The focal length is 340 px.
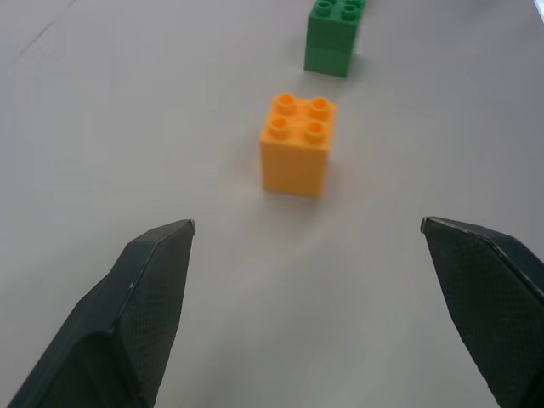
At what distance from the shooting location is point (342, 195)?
17.9 centimetres

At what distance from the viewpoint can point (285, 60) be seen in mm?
247

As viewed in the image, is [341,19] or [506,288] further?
[341,19]

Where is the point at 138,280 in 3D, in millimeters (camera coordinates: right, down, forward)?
(-25, 14, 63)

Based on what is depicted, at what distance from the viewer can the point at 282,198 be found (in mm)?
182

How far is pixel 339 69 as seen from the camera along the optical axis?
234 mm

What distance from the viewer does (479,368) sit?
0.074m

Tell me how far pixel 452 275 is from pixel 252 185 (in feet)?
0.392

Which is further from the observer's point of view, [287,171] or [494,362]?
[287,171]

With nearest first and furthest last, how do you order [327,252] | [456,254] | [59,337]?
[59,337], [456,254], [327,252]

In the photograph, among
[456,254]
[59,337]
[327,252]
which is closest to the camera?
[59,337]

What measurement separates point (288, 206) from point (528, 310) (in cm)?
12.4

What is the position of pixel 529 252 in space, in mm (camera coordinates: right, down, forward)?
(53, 10, 69)

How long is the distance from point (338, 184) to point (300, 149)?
0.127 ft

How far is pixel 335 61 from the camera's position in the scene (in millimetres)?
232

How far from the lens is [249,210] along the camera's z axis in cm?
17.7

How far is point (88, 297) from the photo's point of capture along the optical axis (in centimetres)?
6.1

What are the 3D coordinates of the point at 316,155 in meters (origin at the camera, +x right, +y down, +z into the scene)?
(0.021, -0.023, 0.157)

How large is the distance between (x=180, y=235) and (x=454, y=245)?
0.228ft

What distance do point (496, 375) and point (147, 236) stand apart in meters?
0.083

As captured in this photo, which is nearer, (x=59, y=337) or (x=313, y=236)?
(x=59, y=337)

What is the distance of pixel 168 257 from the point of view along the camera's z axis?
7.7cm

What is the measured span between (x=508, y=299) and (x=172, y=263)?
0.237ft
